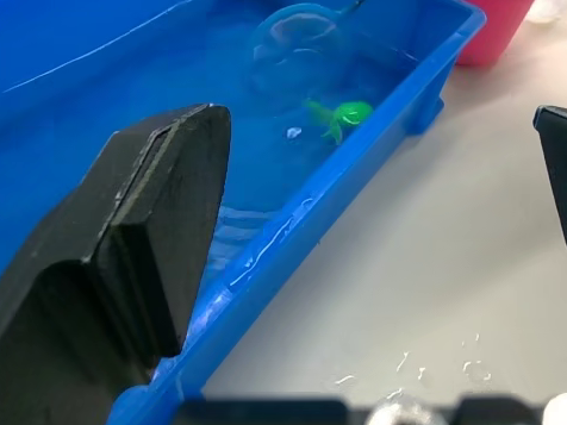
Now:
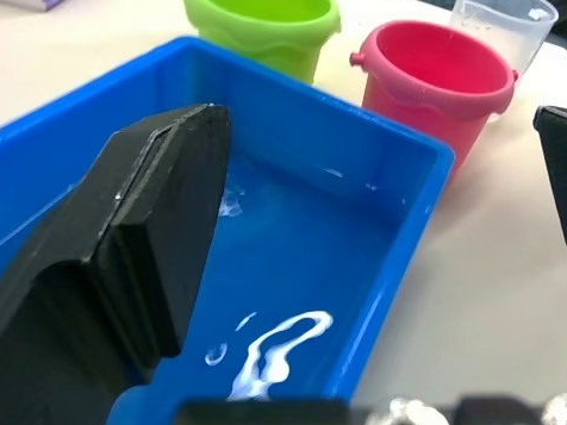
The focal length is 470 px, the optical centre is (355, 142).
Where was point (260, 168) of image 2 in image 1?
[307, 35]
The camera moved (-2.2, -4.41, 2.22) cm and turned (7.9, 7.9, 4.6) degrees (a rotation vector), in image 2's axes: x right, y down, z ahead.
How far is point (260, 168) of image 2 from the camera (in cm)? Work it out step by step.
Same point in image 1: (307, 35)
Lens distortion: small
With the camera's turn undone = (307, 35) rotated by (-7.9, -7.9, -4.6) degrees = (236, 107)
Disparity in y = 107 − 168 = -61 px
Pixels from centre = 107 − 142 = -35 px
Depth = (focal length × move down − pixels from centre × move ahead) / disparity = (470 × (-4.41) − (-35) × 2.22) / (-61) = (-2072.7 − (-77.7)) / (-61) = -1995 / (-61) = 32.7 cm
